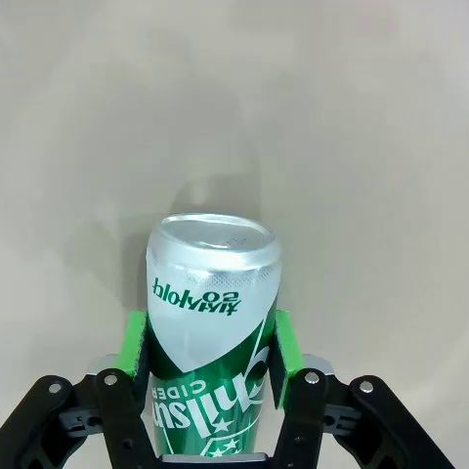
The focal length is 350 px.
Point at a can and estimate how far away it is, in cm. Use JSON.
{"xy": [213, 264], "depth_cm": 10.7}
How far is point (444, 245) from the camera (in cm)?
17.9
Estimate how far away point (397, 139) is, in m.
0.157
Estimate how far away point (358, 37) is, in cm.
13.9
